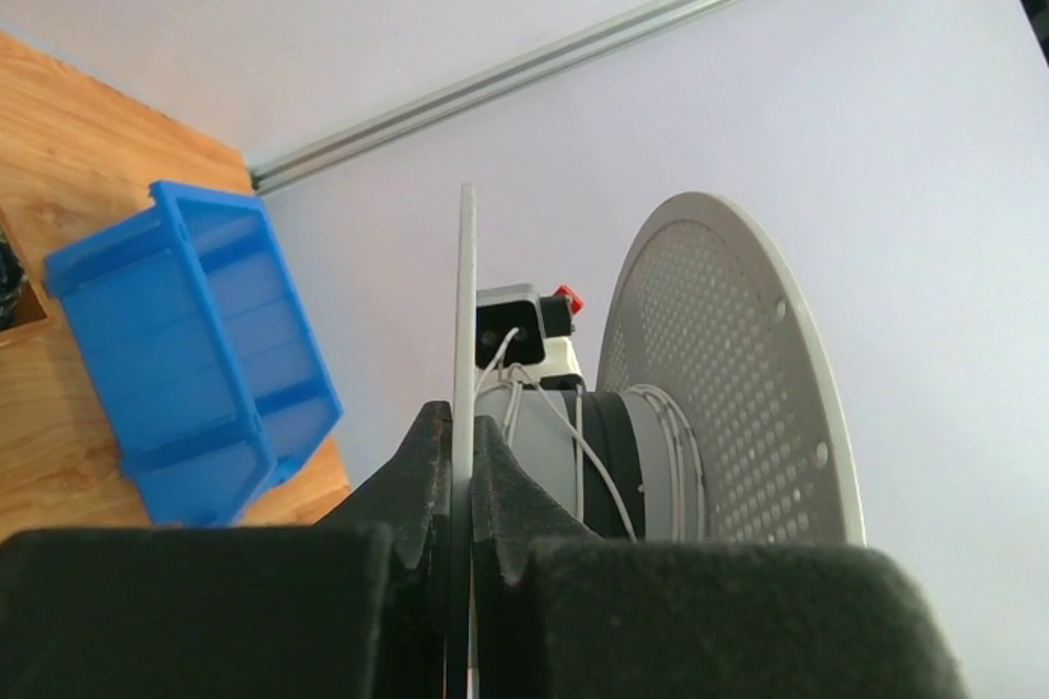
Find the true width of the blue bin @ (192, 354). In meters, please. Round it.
The blue bin @ (192, 354): about 0.18 m.
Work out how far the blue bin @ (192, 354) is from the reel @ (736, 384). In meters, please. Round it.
It's about 0.38 m.
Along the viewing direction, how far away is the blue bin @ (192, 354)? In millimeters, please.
440 mm, roughly.
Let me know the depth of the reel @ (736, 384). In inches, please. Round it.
The depth is 6 in.
